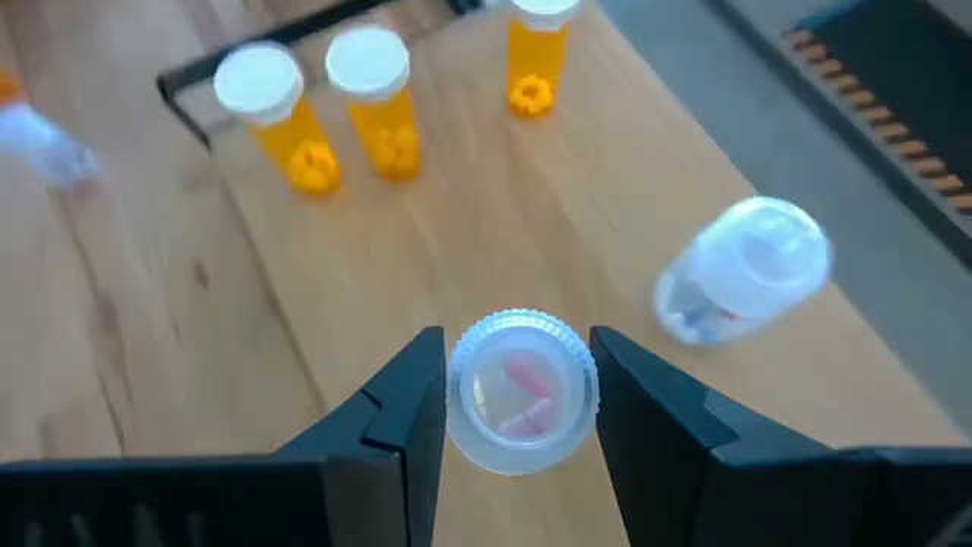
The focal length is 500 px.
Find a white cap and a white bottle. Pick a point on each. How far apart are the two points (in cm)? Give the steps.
White cap: at (366, 60), depth ≈ 15.8 cm
White bottle: at (751, 266), depth ≈ 13.9 cm
Gap in the image plane ≈ 13.1 cm
Depth gap = 15.8 − 13.9 = 1.9 cm
Distance = √(gap in the image plane² + depth gap²) = √(13.1² + 1.9²) = 13.2 cm
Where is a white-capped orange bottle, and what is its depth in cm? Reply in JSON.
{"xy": [258, 82], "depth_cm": 15.6}
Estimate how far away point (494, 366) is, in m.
0.099
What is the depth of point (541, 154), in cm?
21.9
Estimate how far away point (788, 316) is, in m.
0.195
